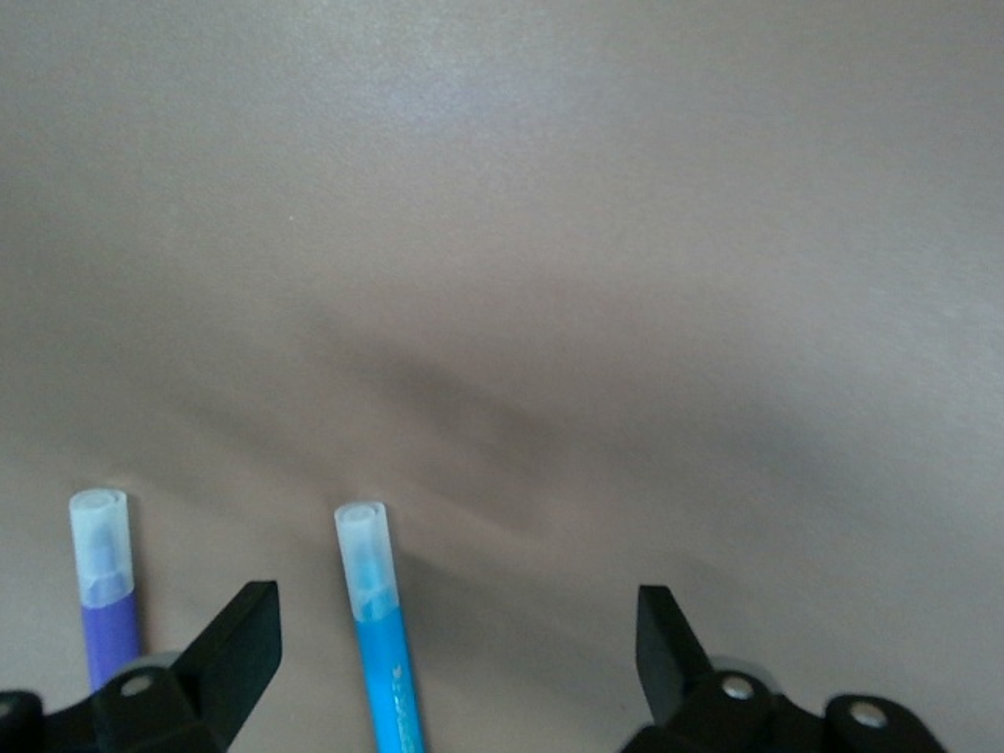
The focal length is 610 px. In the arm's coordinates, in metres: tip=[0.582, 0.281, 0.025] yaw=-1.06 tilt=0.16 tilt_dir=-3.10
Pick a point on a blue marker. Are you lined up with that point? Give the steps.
Blue marker: pixel (361, 521)
Spot straight below the gripper: (477, 543)
Error right in the image ≈ -0.034 m
Error up in the image ≈ 0.010 m
Image right, in the arm's axes = (cos(yaw), sin(yaw)) = (cos(-1.06), sin(-1.06)) = (0.489, -0.872)
Image up, in the arm's axes = (-sin(yaw), cos(yaw)) = (0.872, 0.489)
Move = error right * image right + error up * image up = -0.034 * (0.489, -0.872) + 0.010 * (0.872, 0.489) = (-0.008, 0.035) m
New position = tip + move = (0.582, 0.281) + (-0.008, 0.035) = (0.574, 0.316) m
Distance to move = sqrt((-0.008)^2 + 0.035^2) = 0.036 m
Lined up (within 0.02 m)? 0.036 >= 0.02, so no
